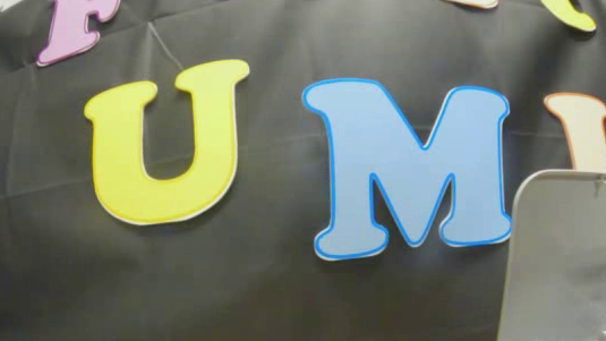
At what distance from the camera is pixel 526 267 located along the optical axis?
289mm

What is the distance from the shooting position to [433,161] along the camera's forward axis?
630 millimetres

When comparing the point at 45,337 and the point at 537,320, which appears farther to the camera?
the point at 45,337

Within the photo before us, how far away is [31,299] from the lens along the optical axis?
589 millimetres

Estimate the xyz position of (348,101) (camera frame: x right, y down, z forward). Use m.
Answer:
(0.082, -0.147, 0.656)

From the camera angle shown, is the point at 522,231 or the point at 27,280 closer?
the point at 522,231

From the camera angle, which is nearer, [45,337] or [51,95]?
[45,337]

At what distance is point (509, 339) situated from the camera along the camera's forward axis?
28.3 cm

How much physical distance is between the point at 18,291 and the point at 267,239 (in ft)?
1.96

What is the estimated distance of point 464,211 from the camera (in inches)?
24.06

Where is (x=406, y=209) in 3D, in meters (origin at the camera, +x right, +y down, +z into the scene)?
(0.179, 0.069, 0.612)

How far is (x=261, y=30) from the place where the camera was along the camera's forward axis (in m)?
0.71

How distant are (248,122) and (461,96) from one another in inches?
16.10

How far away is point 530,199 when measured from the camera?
0.955 ft

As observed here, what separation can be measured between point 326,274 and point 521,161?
0.46m

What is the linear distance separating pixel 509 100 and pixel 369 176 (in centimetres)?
37.0

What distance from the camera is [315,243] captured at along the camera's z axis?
60.4 centimetres

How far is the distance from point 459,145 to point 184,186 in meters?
0.51

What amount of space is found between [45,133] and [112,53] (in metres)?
0.25

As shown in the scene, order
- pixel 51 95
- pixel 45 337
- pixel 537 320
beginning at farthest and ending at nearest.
pixel 51 95 > pixel 45 337 > pixel 537 320

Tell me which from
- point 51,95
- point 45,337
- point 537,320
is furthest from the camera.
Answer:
point 51,95

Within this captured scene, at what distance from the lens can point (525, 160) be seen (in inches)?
25.01

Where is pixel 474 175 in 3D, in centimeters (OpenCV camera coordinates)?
(31.4, -0.8, 62.6)
